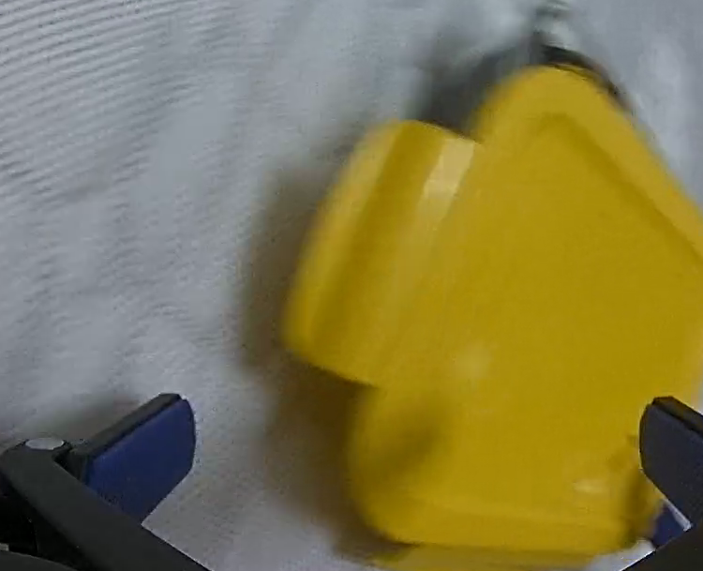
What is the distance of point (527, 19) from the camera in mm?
338

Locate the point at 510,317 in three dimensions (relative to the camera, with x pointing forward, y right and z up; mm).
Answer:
(207, 47, -10)

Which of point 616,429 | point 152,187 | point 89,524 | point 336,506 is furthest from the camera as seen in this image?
point 616,429

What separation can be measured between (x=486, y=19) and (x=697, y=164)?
0.372m

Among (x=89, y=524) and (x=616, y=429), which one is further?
(x=616, y=429)

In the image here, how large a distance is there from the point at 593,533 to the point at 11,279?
22.1cm

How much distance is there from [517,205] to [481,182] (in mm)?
21

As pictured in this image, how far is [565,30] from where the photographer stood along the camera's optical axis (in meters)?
0.251

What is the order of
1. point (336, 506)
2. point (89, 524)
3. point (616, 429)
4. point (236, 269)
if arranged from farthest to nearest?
point (616, 429)
point (336, 506)
point (236, 269)
point (89, 524)

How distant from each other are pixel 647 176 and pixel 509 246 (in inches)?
3.01

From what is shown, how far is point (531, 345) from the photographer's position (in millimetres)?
216

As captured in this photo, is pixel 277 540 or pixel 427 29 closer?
pixel 277 540

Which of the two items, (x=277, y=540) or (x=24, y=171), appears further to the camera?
(x=277, y=540)

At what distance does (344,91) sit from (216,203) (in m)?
0.069

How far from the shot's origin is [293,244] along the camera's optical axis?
0.690ft

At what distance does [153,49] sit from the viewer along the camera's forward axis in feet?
0.565

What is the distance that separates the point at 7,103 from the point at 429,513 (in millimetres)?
155

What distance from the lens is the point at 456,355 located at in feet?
0.644

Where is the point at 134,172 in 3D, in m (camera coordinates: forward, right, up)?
(0.168, -0.054, 0.027)

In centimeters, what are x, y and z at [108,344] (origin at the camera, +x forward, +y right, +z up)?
(16.1, -5.8, -1.5)

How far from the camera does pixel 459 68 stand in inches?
11.25

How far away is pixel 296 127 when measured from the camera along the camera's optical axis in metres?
0.213

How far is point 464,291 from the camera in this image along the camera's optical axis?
19.2cm
